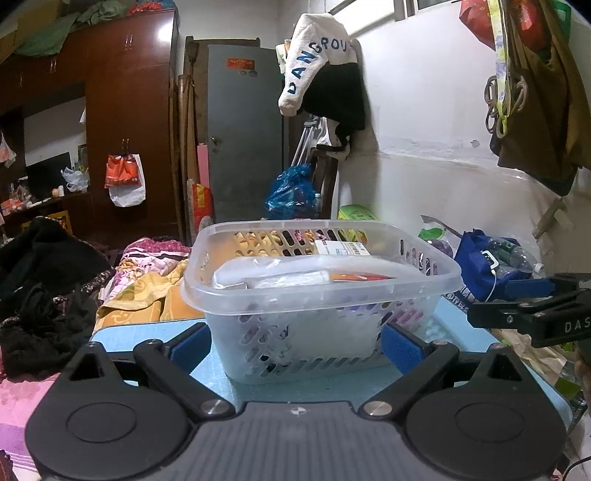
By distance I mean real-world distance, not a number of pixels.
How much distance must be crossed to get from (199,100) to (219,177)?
826mm

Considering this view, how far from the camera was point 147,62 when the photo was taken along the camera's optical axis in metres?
1.581

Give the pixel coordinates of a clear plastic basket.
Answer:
(258, 292)

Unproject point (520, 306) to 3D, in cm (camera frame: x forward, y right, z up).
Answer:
(13.7, 15.0, -2.9)

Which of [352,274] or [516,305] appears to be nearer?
[516,305]

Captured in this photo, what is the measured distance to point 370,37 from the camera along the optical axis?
104.6 cm

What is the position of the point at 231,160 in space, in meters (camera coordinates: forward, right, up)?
(2.474, -0.621, 0.988)

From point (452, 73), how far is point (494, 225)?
0.583 meters

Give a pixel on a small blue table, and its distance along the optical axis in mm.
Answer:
[154,329], 348 mm

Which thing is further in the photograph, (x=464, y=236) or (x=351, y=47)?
(x=351, y=47)

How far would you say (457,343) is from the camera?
1.118 ft

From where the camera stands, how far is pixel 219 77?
2.088 meters

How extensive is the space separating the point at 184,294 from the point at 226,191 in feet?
8.315

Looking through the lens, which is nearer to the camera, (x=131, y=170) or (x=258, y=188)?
(x=131, y=170)

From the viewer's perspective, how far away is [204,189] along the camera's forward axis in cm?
239.0

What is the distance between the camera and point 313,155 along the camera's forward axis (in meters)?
1.793

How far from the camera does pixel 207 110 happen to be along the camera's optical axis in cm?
220.3

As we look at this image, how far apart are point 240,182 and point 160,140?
3.005 ft

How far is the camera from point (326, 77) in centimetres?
112.1
